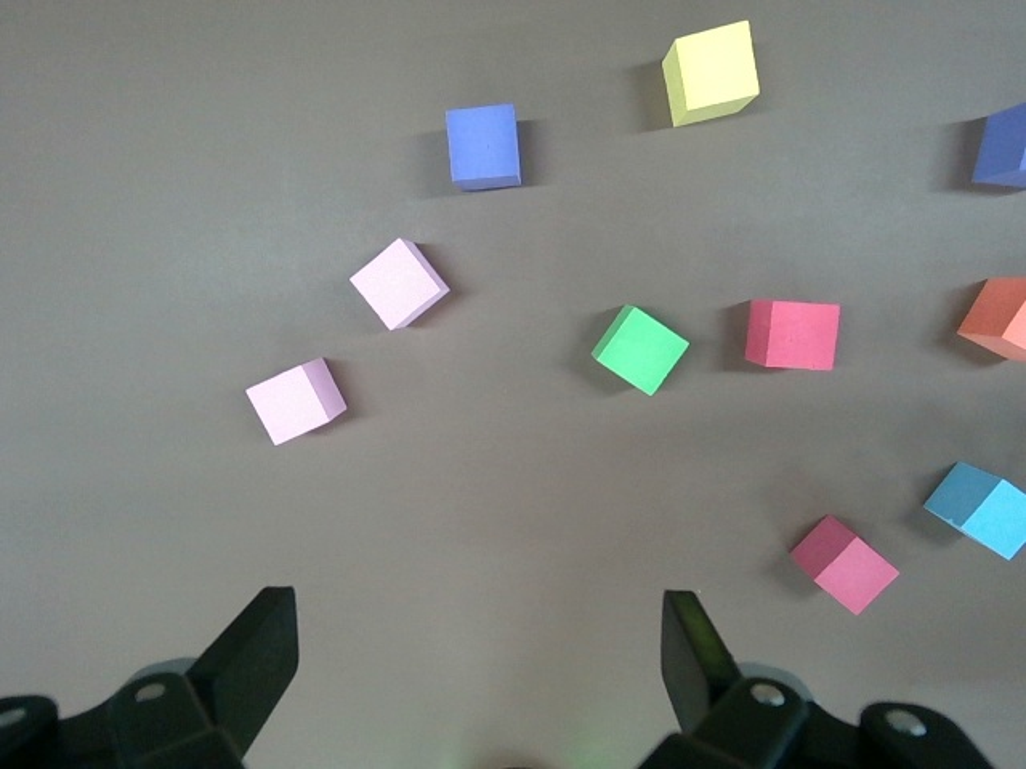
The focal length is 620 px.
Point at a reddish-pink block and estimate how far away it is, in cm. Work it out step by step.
Pixel: (842, 564)
Opposite edges: (822, 589), (863, 541)
Size in the image = sqrt((863 - 822)^2 + (589 - 541)^2) = 63 px
Actual size ≈ 6.0 cm
Distance = focal length * actual size / size in the image = 620 * 6.0 / 63 = 59.0 cm
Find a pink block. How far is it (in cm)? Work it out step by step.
Pixel: (396, 284)
Opposite edges: (378, 257), (422, 311)
Size in the image = sqrt((422 - 378)^2 + (311 - 257)^2) = 70 px
Actual size ≈ 6.3 cm
Distance = focal length * actual size / size in the image = 620 * 6.3 / 70 = 55.8 cm
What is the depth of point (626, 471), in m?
0.651
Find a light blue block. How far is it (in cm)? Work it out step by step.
Pixel: (483, 132)
Opposite edges: (449, 151), (517, 144)
Size in the image = sqrt((517 - 449)^2 + (151 - 144)^2) = 68 px
Actual size ≈ 6.0 cm
Distance = focal length * actual size / size in the image = 620 * 6.0 / 68 = 54.7 cm
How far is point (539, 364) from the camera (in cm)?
63.5
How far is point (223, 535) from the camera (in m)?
0.678
